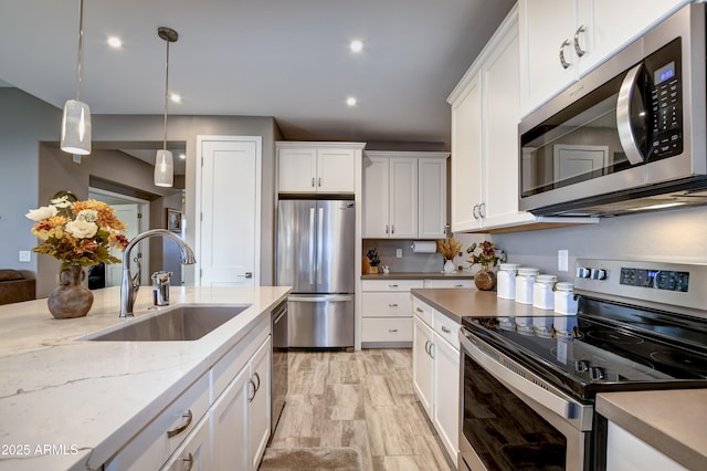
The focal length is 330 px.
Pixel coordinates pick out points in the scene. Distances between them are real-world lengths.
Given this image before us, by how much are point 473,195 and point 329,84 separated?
165 centimetres

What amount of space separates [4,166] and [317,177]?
3.32 meters

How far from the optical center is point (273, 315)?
1.96 meters

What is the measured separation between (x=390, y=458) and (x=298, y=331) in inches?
79.6

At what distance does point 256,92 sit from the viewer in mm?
3064

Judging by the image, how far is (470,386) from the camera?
141cm

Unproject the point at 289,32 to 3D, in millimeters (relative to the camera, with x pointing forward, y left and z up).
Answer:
(2197, 426, 1358)

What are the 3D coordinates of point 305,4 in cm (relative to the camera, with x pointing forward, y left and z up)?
(194, 28, 136)

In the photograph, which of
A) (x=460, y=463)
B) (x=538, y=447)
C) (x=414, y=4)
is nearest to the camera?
(x=538, y=447)

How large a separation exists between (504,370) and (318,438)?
1451mm

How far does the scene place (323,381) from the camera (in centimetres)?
292

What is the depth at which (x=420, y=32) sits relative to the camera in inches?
86.0

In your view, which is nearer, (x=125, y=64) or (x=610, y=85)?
(x=610, y=85)

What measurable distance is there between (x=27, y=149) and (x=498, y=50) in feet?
15.2

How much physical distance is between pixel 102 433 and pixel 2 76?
3.85 metres

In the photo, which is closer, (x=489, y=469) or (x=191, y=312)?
(x=489, y=469)

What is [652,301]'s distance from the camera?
114 centimetres

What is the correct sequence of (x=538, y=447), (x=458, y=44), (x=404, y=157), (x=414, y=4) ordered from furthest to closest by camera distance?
(x=404, y=157), (x=458, y=44), (x=414, y=4), (x=538, y=447)

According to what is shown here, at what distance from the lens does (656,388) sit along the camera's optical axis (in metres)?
0.74

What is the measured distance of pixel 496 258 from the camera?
2.31 metres

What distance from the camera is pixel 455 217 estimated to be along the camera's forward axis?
7.99 feet

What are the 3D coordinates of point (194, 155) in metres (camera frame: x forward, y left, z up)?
(3.59, 1.74, 0.88)

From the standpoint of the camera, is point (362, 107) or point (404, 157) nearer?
point (362, 107)
